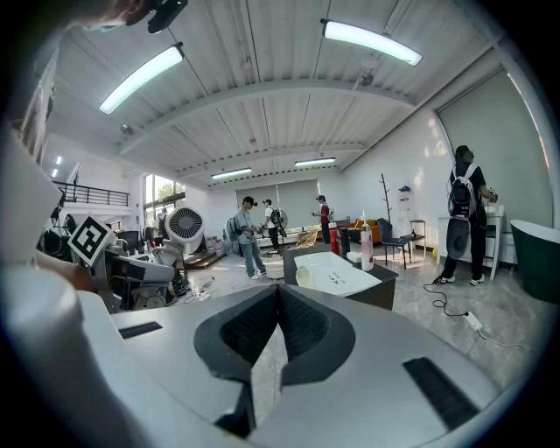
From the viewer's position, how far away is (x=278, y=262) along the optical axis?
2278 mm

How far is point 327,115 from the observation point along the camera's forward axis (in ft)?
7.02

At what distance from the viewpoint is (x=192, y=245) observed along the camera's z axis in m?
0.22

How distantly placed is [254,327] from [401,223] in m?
3.78

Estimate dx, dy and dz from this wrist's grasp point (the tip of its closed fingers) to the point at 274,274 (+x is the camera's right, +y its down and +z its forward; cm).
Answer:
(-7.2, 87.9, 214.7)

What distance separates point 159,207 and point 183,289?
425.0cm

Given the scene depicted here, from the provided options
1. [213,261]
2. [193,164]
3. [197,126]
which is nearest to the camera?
[197,126]

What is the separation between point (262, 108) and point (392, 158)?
315.0cm

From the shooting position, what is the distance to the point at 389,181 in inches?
106.66

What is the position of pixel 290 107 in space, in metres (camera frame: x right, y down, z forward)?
(0.199, -2.029, 1.904)

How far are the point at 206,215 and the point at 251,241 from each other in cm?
375.6

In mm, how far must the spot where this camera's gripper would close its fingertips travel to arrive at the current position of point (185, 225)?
201

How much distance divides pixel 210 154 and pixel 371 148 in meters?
4.53

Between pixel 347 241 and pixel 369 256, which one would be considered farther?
pixel 347 241

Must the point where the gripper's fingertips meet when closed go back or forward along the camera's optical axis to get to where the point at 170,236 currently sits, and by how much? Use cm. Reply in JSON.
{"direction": "forward", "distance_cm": 9.4}

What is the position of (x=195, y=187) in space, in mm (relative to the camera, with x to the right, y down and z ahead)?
(-3110, -1279, 4399)

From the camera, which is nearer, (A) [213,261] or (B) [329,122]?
(B) [329,122]

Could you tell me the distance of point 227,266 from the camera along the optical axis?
3.63 meters

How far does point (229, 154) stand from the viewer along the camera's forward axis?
10.739 ft

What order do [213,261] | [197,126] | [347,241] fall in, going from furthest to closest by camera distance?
[213,261] → [197,126] → [347,241]

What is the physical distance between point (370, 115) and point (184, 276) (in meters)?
5.51

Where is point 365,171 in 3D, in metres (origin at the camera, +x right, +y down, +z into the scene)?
(2.763, -1.597, 3.645)

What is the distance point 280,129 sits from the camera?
256.9 cm

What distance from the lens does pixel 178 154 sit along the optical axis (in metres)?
2.63

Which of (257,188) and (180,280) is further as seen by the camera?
(257,188)

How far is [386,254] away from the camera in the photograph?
202.8cm

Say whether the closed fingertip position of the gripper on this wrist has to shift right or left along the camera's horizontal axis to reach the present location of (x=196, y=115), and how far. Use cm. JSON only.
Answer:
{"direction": "left", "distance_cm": 139.0}
